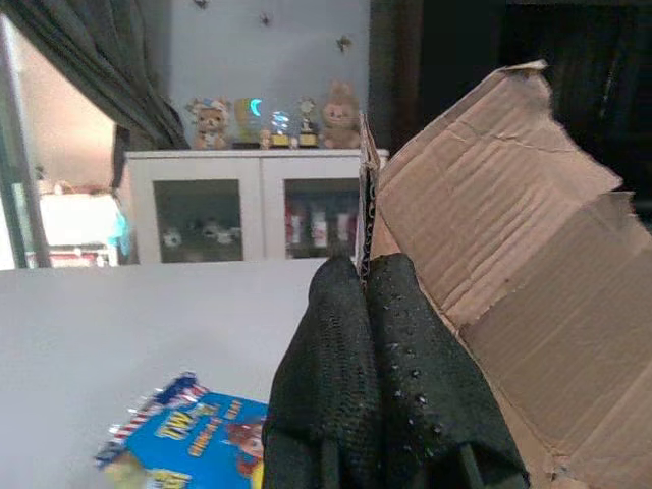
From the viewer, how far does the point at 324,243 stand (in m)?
1.19

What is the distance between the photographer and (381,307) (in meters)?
0.07

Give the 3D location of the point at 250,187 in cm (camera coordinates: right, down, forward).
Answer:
(-19.8, -15.0, 108.1)

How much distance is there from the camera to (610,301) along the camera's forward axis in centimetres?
16.8

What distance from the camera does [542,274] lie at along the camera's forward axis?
0.519 ft

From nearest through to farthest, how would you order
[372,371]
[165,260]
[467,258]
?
[372,371], [467,258], [165,260]

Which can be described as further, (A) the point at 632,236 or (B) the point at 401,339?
(A) the point at 632,236

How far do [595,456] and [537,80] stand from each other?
153 mm

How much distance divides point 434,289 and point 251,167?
97.1 centimetres

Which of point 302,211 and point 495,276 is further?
point 302,211

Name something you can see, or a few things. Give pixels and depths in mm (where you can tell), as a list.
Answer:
- blue snack wrapper (195, 439): 257 mm
- white glass-door cabinet (246, 204)

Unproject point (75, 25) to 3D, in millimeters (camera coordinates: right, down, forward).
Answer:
(-702, -619, 1153)

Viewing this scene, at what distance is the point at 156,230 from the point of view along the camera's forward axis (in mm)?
1073

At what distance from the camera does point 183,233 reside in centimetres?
111.6

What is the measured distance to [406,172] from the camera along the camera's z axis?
15.3 centimetres

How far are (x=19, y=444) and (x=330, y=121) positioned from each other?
117.6cm

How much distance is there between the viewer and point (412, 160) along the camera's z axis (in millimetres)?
153
